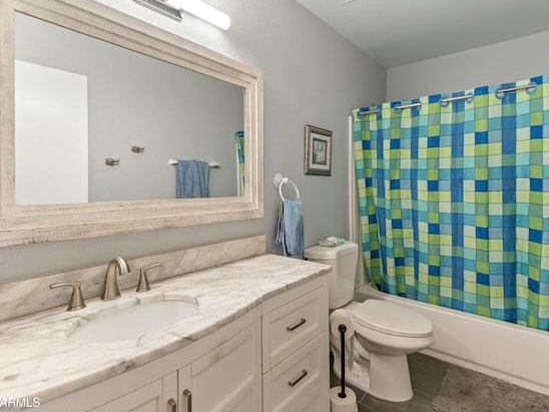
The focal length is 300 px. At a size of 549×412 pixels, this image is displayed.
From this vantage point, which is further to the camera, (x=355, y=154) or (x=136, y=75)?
(x=355, y=154)

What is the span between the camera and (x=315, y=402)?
52.5 inches

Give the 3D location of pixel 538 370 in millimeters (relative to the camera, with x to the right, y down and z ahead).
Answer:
(1562, 972, 1673)

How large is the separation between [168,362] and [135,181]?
0.74 meters

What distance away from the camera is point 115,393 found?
0.65 meters

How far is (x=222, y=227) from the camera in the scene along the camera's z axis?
152 centimetres

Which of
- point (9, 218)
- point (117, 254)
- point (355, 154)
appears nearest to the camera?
point (9, 218)

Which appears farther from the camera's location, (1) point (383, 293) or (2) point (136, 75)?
(1) point (383, 293)

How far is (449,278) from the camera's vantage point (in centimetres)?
208

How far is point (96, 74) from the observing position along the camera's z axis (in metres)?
1.12

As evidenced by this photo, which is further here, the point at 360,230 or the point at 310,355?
the point at 360,230

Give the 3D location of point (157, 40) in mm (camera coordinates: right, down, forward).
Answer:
(-474, -676, 1245)

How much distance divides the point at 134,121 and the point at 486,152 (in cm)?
206

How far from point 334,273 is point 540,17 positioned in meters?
2.34

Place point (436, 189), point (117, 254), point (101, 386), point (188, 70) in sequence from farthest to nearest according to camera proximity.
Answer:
point (436, 189) > point (188, 70) > point (117, 254) > point (101, 386)

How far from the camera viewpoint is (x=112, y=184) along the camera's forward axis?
3.79 ft

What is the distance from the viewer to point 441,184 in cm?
207

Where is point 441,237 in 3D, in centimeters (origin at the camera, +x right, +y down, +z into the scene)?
(121, 23, 209)

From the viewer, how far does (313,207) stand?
2106 mm

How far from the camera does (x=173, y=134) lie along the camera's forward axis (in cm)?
134

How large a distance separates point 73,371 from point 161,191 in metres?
0.78

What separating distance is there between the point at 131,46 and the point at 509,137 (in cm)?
213

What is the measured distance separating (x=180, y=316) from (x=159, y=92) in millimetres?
914
